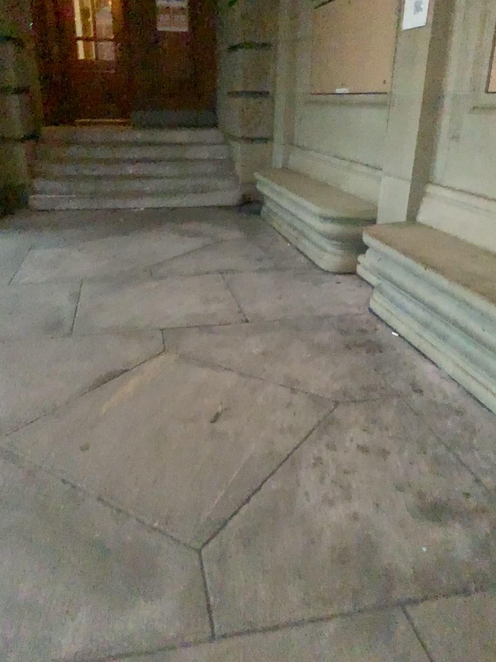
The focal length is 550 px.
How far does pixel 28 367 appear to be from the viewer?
2.65m

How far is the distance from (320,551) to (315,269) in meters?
2.85

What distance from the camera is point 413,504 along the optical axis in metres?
1.77

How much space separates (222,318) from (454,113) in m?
1.77

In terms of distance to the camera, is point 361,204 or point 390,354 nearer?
point 390,354

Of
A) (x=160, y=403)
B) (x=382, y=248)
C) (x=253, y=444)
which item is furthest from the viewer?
(x=382, y=248)

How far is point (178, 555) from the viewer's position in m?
1.56

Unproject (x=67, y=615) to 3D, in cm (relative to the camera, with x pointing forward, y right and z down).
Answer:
(138, -45, 74)

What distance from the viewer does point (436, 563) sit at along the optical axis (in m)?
1.55

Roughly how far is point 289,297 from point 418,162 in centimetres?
115

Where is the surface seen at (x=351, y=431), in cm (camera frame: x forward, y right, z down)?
(216, 41, 43)

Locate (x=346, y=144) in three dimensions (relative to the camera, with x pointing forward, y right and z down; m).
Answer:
(4.68, 0.85, -1.53)

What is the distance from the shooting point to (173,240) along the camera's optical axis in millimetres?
4961

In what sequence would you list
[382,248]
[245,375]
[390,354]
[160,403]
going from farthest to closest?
[382,248]
[390,354]
[245,375]
[160,403]

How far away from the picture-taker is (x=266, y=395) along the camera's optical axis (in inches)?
95.7

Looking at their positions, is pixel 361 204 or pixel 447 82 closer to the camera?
pixel 447 82

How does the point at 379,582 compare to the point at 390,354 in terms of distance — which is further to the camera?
the point at 390,354

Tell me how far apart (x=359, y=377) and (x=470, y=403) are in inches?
19.5

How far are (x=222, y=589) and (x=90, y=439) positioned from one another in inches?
34.4

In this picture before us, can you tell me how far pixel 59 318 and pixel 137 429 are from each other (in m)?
1.34

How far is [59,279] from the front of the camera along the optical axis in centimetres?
391

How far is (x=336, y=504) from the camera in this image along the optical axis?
1.77 metres

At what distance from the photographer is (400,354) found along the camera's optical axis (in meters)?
2.82
